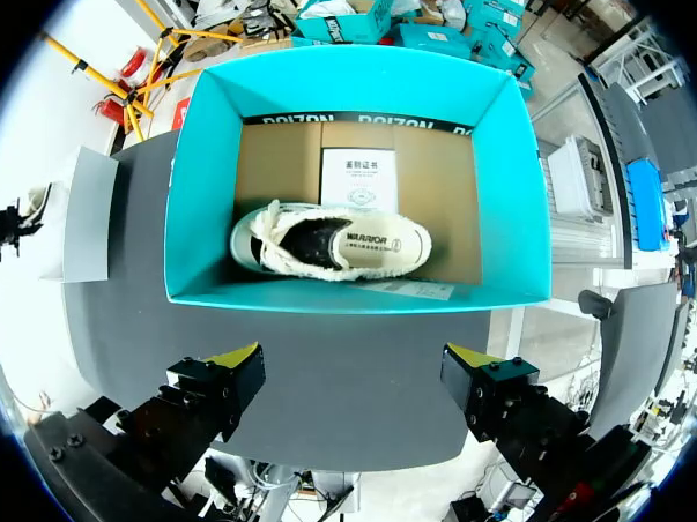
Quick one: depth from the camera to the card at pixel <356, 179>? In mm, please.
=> 346
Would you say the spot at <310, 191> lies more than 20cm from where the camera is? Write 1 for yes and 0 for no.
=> 1
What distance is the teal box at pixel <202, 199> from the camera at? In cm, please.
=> 25.9
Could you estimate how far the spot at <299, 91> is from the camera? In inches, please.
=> 10.7
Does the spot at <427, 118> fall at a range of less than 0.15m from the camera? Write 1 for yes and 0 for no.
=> 0
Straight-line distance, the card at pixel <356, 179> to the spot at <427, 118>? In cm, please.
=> 14.8
